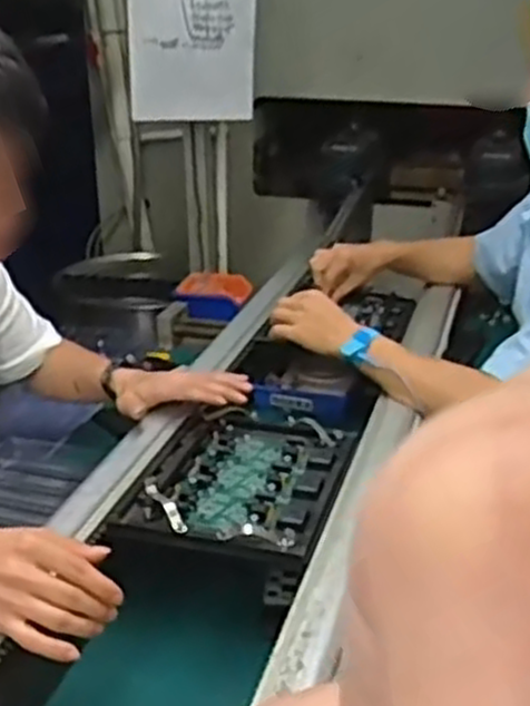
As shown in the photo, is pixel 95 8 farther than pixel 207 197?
Yes

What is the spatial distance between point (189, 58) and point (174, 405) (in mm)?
648

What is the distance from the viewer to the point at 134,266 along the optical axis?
5.931 ft

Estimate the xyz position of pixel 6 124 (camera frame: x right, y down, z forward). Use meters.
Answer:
(-0.224, -0.194, 0.773)

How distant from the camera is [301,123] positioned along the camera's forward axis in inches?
76.77

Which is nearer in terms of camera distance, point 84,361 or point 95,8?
point 84,361

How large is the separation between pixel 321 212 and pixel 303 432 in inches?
39.05

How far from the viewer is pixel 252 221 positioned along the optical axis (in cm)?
183.4

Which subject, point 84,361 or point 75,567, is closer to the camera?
point 75,567

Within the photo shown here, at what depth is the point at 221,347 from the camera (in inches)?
46.39

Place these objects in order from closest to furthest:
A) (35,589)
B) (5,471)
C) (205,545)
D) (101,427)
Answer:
1. (35,589)
2. (205,545)
3. (5,471)
4. (101,427)

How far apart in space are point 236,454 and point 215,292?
23.81 inches

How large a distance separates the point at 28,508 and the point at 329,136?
1.195 metres

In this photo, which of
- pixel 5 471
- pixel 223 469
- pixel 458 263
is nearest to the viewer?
pixel 223 469

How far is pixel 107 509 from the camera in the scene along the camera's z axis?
79.1 cm

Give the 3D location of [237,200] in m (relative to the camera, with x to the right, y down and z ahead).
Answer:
(-0.058, -0.308, 1.846)

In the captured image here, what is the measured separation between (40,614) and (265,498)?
264 mm

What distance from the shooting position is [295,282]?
1.303m

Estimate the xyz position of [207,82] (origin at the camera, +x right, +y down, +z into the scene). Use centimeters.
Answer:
(-8.9, -40.6, 138.8)

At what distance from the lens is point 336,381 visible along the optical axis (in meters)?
1.188

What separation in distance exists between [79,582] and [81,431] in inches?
19.62

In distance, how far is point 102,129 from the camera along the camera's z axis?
76.66 inches

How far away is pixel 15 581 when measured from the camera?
0.639 meters
